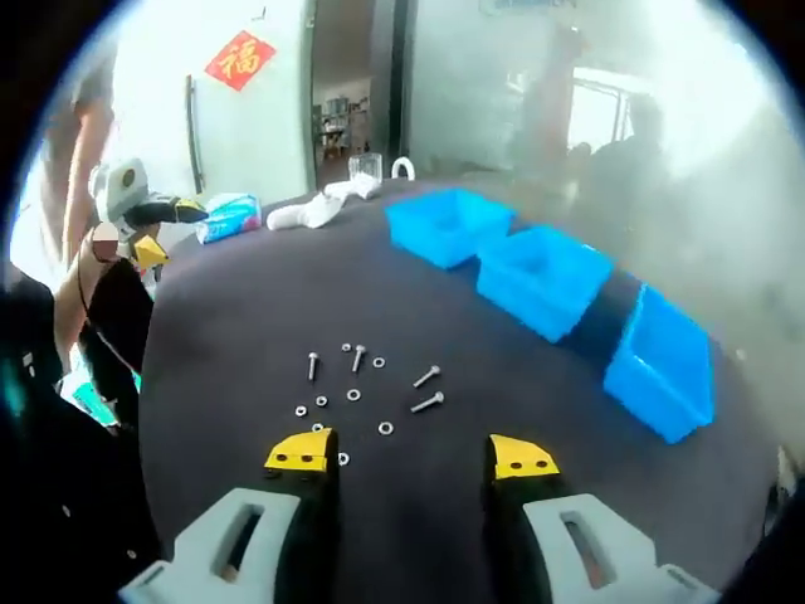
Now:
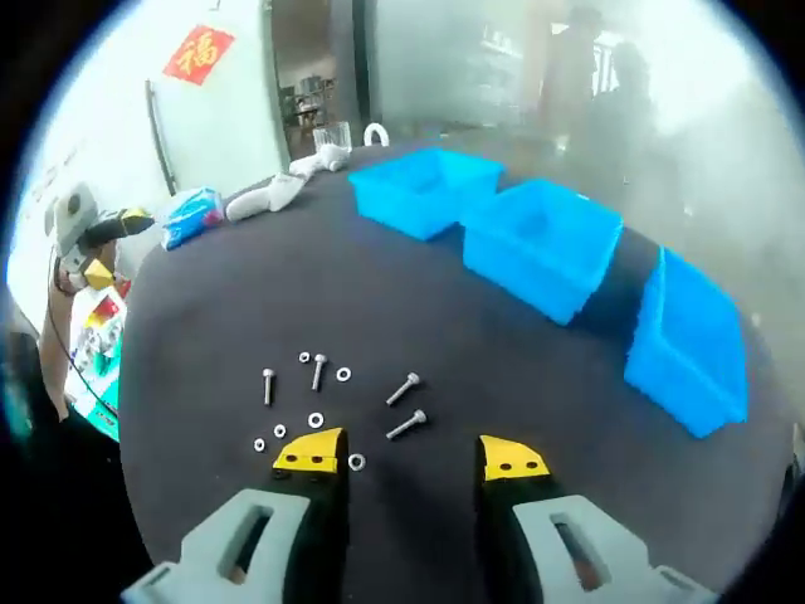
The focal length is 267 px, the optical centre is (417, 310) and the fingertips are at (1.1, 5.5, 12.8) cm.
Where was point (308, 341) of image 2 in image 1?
[344, 335]
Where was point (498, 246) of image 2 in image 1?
[506, 277]
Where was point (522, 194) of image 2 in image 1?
[529, 239]
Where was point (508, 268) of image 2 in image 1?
[513, 296]
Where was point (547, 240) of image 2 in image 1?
[545, 277]
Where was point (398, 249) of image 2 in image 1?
[422, 273]
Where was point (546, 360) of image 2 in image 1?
[538, 369]
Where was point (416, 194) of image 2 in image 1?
[440, 230]
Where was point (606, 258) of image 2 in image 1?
[590, 291]
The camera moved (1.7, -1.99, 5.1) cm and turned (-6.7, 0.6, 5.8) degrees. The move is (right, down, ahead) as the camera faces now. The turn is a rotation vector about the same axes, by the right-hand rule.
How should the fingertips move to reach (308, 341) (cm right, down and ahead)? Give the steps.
Match in image 1: (344, 335)
Lens distortion: too large to triangulate
Depth by eye ≈ 18.5 cm
Right of the camera ≈ -8.0 cm
Down from the camera ≈ 2.3 cm
Offset = (right, down, depth) - fingertips = (-8.0, 2.3, 18.5) - (1.1, 5.5, 12.8) = (-9.1, -3.2, 5.7) cm
Between the fingers? no
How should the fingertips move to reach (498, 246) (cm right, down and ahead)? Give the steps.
Match in image 1: (506, 277)
Lens distortion: too large to triangulate
Depth by eye ≈ 19.7 cm
Right of the camera ≈ 6.3 cm
Down from the camera ≈ -5.0 cm
Offset = (right, down, depth) - fingertips = (6.3, -5.0, 19.7) - (1.1, 5.5, 12.8) = (5.2, -10.5, 6.9) cm
Between the fingers? no
